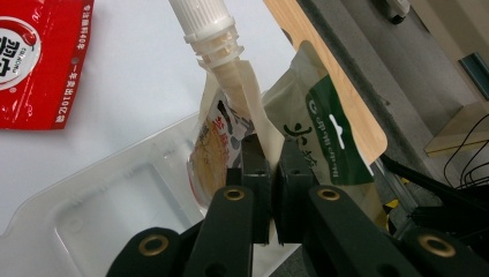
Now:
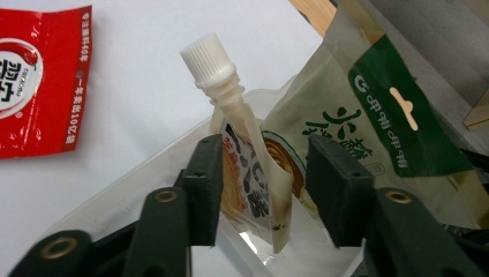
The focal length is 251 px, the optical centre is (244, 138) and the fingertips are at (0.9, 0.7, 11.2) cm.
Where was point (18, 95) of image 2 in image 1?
[14, 72]
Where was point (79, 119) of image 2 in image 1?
[70, 101]
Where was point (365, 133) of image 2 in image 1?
[313, 146]
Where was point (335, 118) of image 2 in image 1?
[292, 131]
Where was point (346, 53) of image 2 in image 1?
[304, 81]
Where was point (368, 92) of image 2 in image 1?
[317, 115]
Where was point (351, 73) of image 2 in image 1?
[307, 97]
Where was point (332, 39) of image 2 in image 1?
[296, 68]
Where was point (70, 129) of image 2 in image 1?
[61, 110]
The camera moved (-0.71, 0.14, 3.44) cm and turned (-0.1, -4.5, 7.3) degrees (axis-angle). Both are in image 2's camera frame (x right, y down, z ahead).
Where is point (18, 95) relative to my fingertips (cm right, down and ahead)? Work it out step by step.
In image 1: (14, 72)
Lens distortion: small
Corrected for the turn = (14, 72) rotated by (0.1, 4.5, -7.3) degrees = (42, 102)
Parallax in x = 42 - 18 = 24 px
Pixels from centre = 42 - 244 = -202 px
Depth = (focal length * move right - pixels from centre * move ahead) / parallax = (251 * (-0.71) - (-202) * 3.44) / 24 = (-178.21 - (-694.88)) / 24 = 516.67 / 24 = 21.5 cm
Right of the camera = (x - centre x) * depth / focal length = (18 - 244) * 21.5 / 251 = -19.4 cm
Down from the camera = (y - centre y) * depth / focal length = (95 - 138) * 21.5 / 251 = -3.7 cm
From the fingertips = (right, down, depth) - fingertips = (-19.4, -3.7, 21.5) - (0.9, 0.7, 11.2) = (-20.3, -4.4, 10.3) cm
If I closed now, would that point be between the fingertips? no
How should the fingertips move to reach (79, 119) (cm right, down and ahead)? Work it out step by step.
In image 1: (70, 101)
Lens distortion: small
Corrected for the turn = (70, 101) rotated by (0.1, 4.5, -7.3) degrees = (95, 122)
Parallax in x = 95 - 79 = 16 px
Pixels from centre = 95 - 244 = -149 px
Depth = (focal length * move right - pixels from centre * move ahead) / parallax = (251 * (-0.71) - (-149) * 3.44) / 16 = (-178.21 - (-512.56)) / 16 = 334.35 / 16 = 20.9 cm
Right of the camera: about -13.9 cm
Down from the camera: about -1.6 cm
From the fingertips = (right, down, depth) - fingertips = (-13.9, -1.6, 20.9) - (0.9, 0.7, 11.2) = (-14.8, -2.3, 9.7) cm
If I closed now, would that point be between the fingertips? no
